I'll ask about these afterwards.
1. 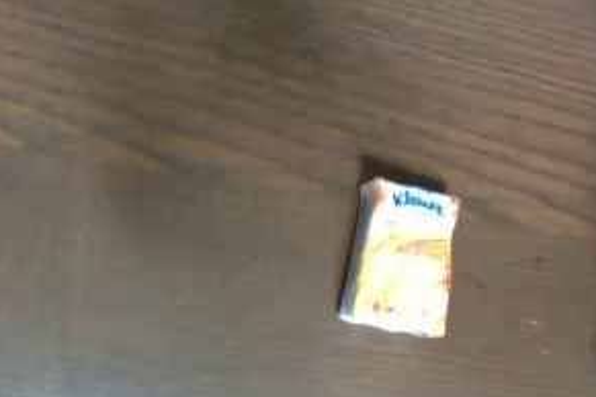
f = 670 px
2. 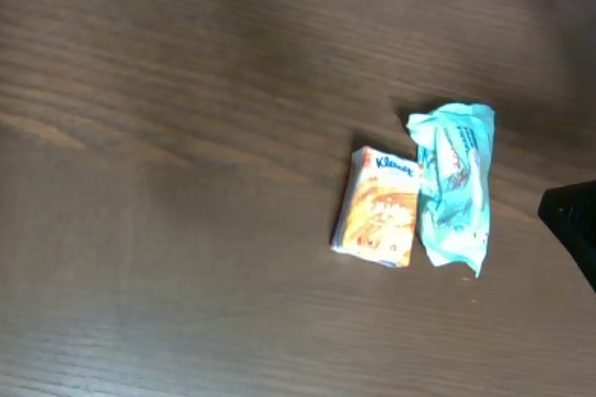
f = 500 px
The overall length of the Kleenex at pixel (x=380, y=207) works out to 7.5 centimetres.
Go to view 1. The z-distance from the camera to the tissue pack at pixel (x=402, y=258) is 33.3 centimetres.
